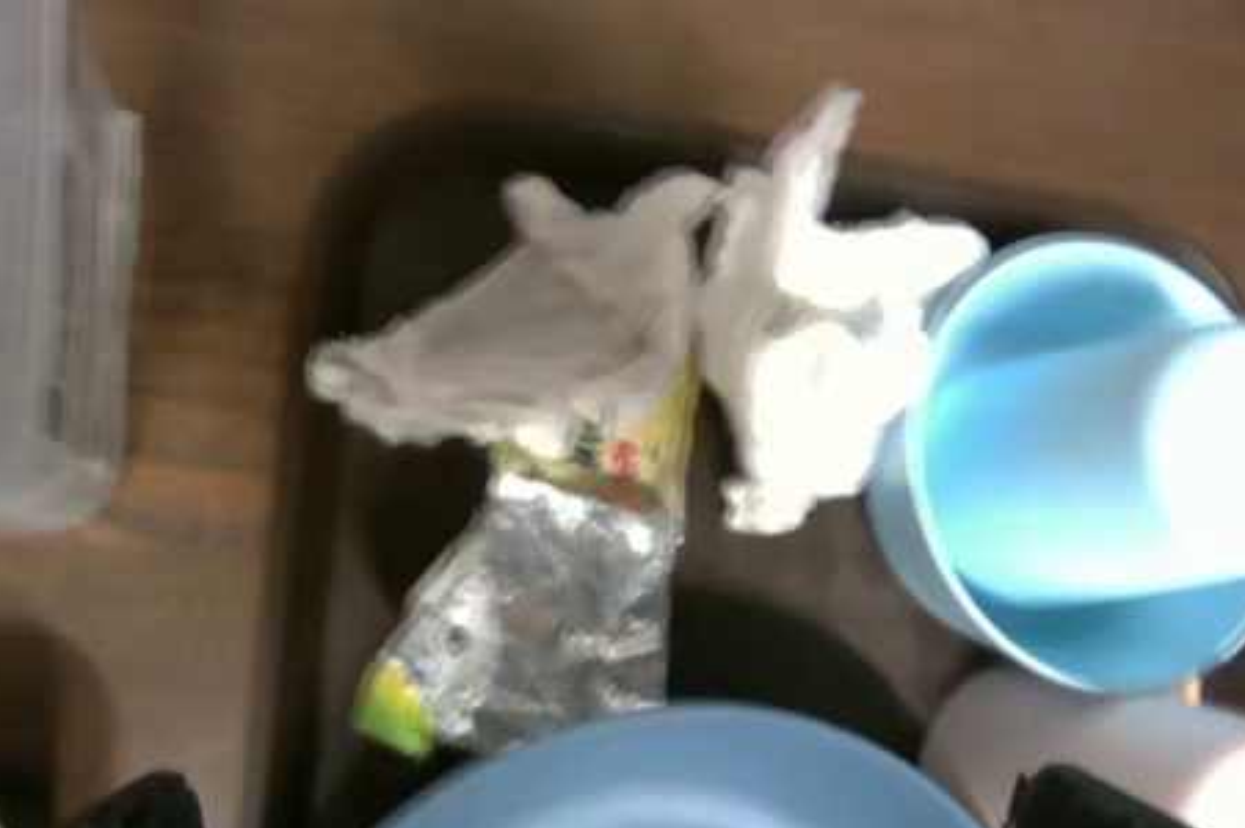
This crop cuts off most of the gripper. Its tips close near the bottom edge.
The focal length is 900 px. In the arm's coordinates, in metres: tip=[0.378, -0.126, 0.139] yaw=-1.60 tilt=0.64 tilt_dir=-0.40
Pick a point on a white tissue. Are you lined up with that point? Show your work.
White tissue: pixel (812, 343)
Where the gripper would land if lowered straight down: (482, 722)
Offset right in the image: about 0.077 m
Offset up in the image: about 0.087 m
Image right, in the arm's axes = (cos(yaw), sin(yaw)) = (cos(-1.60), sin(-1.60)) = (-0.029, -1.000)
Image up, in the arm's axes = (-sin(yaw), cos(yaw)) = (1.000, -0.029)
Move = offset right * image right + offset up * image up = 0.077 * (-0.029, -1.000) + 0.087 * (1.000, -0.029) = (0.085, -0.080) m
Goal = tip + move = (0.378, -0.126) + (0.085, -0.080) = (0.463, -0.206) m
Distance to move = sqrt(0.085^2 + (-0.080)^2) = 0.117 m
Lined up (within 0.02 m)? 0.117 >= 0.02, so no
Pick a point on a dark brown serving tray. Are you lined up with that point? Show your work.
Dark brown serving tray: pixel (801, 633)
Where the gripper would land if lowered straight down: (482, 722)
Offset right in the image: about 0.098 m
Offset up in the image: about 0.018 m
Image right, in the arm's axes = (cos(yaw), sin(yaw)) = (cos(-1.60), sin(-1.60)) = (-0.029, -1.000)
Image up, in the arm's axes = (-sin(yaw), cos(yaw)) = (1.000, -0.029)
Move = offset right * image right + offset up * image up = 0.098 * (-0.029, -1.000) + 0.018 * (1.000, -0.029) = (0.015, -0.099) m
Goal = tip + move = (0.378, -0.126) + (0.015, -0.099) = (0.393, -0.225) m
Distance to move = sqrt(0.015^2 + (-0.099)^2) = 0.100 m
Lined up (within 0.02 m)? 0.100 >= 0.02, so no
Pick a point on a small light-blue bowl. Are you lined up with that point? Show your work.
Small light-blue bowl: pixel (1066, 291)
Where the gripper would land if lowered straight down: (482, 722)
Offset right in the image: about 0.159 m
Offset up in the image: about 0.112 m
Image right, in the arm's axes = (cos(yaw), sin(yaw)) = (cos(-1.60), sin(-1.60)) = (-0.029, -1.000)
Image up, in the arm's axes = (-sin(yaw), cos(yaw)) = (1.000, -0.029)
Move = offset right * image right + offset up * image up = 0.159 * (-0.029, -1.000) + 0.112 * (1.000, -0.029) = (0.107, -0.162) m
Goal = tip + move = (0.378, -0.126) + (0.107, -0.162) = (0.485, -0.288) m
Distance to move = sqrt(0.107^2 + (-0.162)^2) = 0.194 m
Lined up (within 0.02 m)? 0.194 >= 0.02, so no
